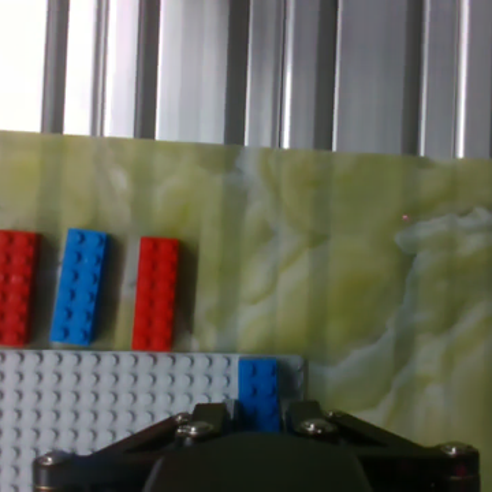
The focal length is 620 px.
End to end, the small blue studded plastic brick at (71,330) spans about 5 cm.
